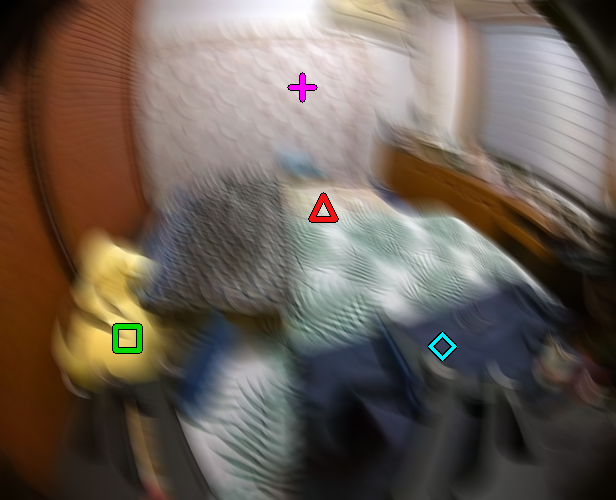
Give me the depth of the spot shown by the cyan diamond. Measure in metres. around 0.2 meters
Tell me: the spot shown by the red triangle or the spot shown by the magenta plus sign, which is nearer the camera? the spot shown by the red triangle
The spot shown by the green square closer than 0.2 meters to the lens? no
